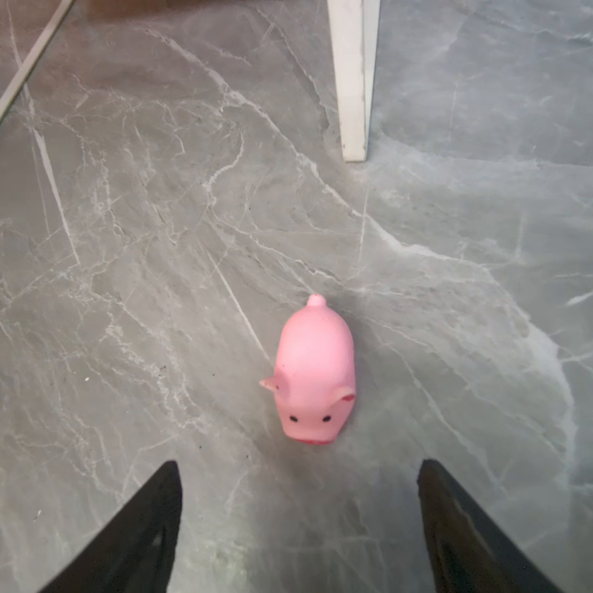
**Question:** Using the camera on my hand, how far up or down is the pig from where I point, in centimeters? Tell me briefly.
**Answer:** You need 1.1 cm up.

**Question:** Relative to my fingertips, how far to the side is the pig, in centimeters? Tell me briefly.
**Answer:** Roughly 0.8 cm to the right for the pig.

**Question:** Suppose you drive the end effector forward by 1.6 cm. Would you still come up short of the pig?
**Answer:** Yes

